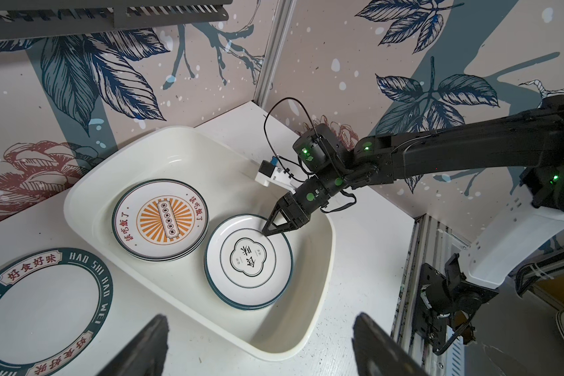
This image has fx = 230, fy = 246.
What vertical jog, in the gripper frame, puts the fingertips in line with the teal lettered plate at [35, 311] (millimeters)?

213 millimeters down

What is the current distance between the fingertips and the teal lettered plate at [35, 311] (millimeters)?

436 millimeters

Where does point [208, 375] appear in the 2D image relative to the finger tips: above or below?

below

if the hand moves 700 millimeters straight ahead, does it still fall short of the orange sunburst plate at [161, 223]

no

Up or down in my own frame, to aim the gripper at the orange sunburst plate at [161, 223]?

down

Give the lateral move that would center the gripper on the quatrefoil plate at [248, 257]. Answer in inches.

0.8 inches left

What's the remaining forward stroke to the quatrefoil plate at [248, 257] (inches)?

12.3 inches

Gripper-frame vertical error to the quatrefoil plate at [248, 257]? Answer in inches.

9.4 inches down

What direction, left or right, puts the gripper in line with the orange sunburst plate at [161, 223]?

left

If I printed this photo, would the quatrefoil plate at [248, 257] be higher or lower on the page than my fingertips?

higher

